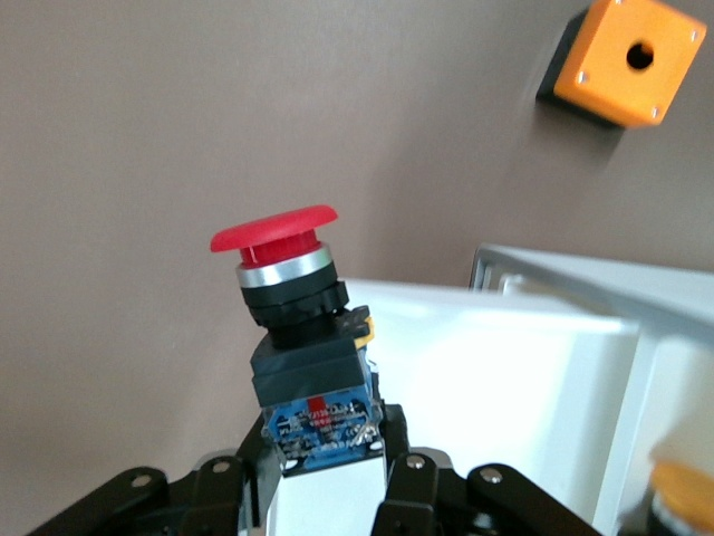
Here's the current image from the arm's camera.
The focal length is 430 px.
Using depth, how far is the red cap seen at <276, 233> from the surface at <674, 264>?
It comes to 0.448 metres.
Depth estimate for the red cap seen at <276, 233>, please.
Estimated at 0.122 metres.
Please identify which of the surface at <54, 152> and the surface at <238, 247> is nearest the camera.
It's the surface at <238, 247>.
How far does the surface at <451, 166> lie from the point of view of this shot?
Close to 0.386 metres.
Quick one: depth of the surface at <674, 264>?
The depth is 0.421 metres.
Please tell me the depth of the surface at <664, 162> as seen from the camera.
Somewhere near 0.397 metres.
As seen in the photo, which lies farther from the camera: the surface at <598, 175> or the surface at <649, 316>?
That's the surface at <598, 175>.
